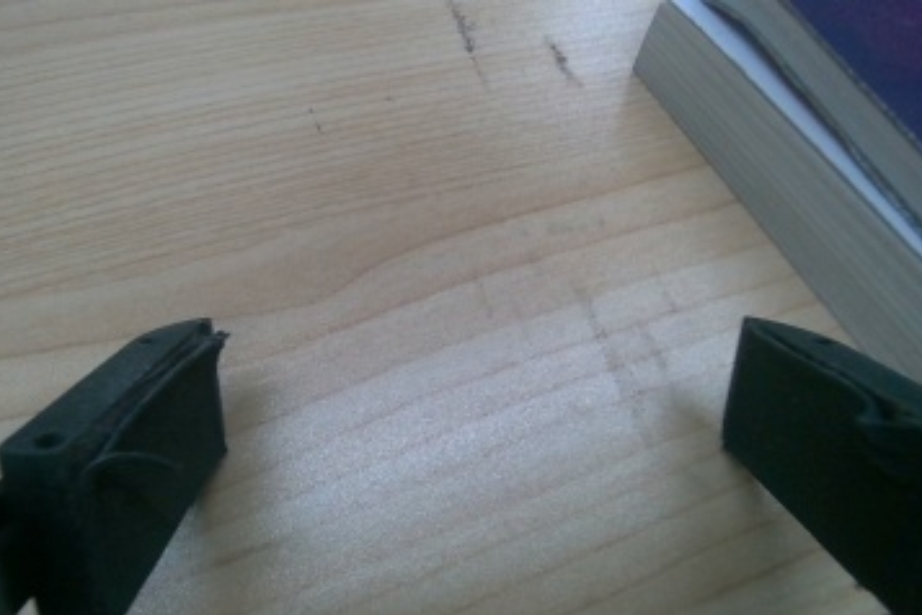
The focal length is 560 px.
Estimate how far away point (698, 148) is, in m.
0.128
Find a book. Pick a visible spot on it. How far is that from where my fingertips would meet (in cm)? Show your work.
Where the fingertips would meet: at (459, 347), depth ~ 11.4 cm
Book: at (856, 249), depth ~ 10.1 cm
Forward = object depth - fingertip depth = 10.1 - 11.4 = -1.3 cm
Right of the fingertips ~ 7.1 cm
Down from the fingertips ~ -1.9 cm
Straight-line distance = sqrt(forward**2 + right**2 + down**2) = sqrt((-1.3)**2 + 7.1**2 + (-1.9)**2) = 7.5 cm
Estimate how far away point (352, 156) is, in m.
0.128
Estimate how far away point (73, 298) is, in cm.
11.3
